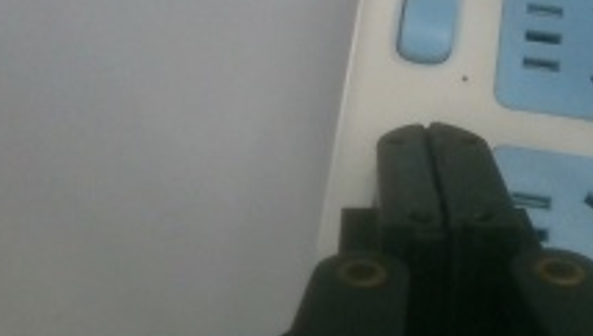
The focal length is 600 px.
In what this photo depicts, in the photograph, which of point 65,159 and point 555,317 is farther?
point 65,159

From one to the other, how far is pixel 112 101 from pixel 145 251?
41 millimetres

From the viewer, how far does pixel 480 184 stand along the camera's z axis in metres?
0.081

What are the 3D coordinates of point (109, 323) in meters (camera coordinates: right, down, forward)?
(-0.044, 0.037, 0.153)

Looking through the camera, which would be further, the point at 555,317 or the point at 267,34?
the point at 267,34

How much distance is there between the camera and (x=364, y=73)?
0.421ft

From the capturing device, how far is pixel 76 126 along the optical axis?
0.166 metres

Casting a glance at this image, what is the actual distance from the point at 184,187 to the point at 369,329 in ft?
0.338

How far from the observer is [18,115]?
0.553 ft

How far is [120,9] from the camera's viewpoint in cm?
17.2

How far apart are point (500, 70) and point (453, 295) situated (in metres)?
0.064

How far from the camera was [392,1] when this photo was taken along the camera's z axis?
131mm

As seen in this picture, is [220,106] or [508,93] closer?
[508,93]

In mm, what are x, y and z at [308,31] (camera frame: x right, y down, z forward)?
(4, -37, 163)

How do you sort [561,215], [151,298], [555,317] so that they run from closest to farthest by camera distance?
1. [555,317]
2. [561,215]
3. [151,298]

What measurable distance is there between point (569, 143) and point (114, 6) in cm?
12.5

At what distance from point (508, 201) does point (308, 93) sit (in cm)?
8.9

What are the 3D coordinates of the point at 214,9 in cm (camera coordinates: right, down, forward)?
(-2.2, -4.4, 16.8)

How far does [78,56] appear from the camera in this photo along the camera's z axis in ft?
0.558

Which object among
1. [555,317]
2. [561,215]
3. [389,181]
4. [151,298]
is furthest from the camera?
[151,298]

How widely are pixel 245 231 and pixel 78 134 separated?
5.2 centimetres

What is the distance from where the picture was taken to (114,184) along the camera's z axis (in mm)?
161

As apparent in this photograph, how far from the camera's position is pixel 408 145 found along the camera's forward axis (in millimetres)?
93
